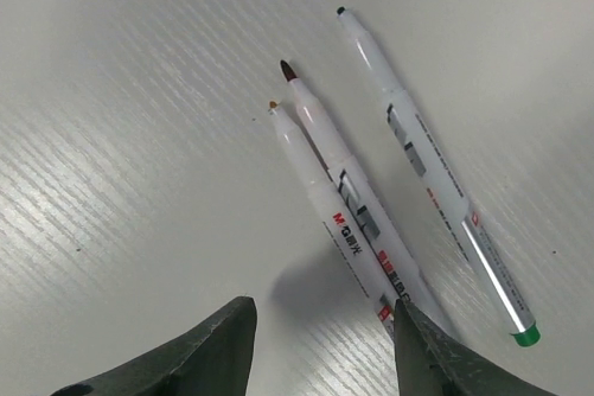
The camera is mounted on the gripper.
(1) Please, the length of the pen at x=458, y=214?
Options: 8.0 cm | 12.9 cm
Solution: 12.9 cm
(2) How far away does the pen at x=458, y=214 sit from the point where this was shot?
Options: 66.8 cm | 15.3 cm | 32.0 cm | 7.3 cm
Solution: 15.3 cm
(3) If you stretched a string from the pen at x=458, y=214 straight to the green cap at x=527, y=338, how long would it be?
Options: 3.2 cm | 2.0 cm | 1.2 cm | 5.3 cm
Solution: 5.3 cm
